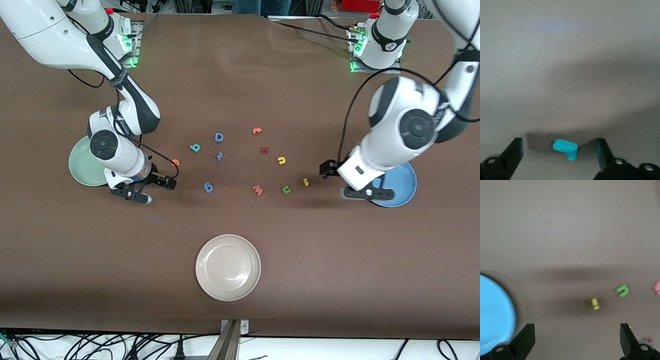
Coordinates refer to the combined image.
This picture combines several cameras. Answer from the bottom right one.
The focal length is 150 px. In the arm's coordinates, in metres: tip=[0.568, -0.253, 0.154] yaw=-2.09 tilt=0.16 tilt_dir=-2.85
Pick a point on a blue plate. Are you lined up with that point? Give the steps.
Blue plate: at (484, 315)
Going straight down, the gripper lands at: (573, 285)
Error right in the image: about -0.191 m
Error up in the image: about -0.054 m
Image right, in the arm's axes = (cos(yaw), sin(yaw)) = (cos(-2.09), sin(-2.09)) = (-0.496, -0.868)
Image up, in the arm's axes = (-sin(yaw), cos(yaw)) = (0.868, -0.496)
Move = error right * image right + error up * image up = -0.191 * (-0.496, -0.868) + (-0.054) * (0.868, -0.496) = (0.048, 0.193) m
Target = tip + move = (0.568, -0.253) + (0.048, 0.193) = (0.616, -0.060) m
Length of the move = sqrt(0.048^2 + 0.193^2) = 0.199 m
Lined up (within 0.02 m)? 0.199 >= 0.02, so no
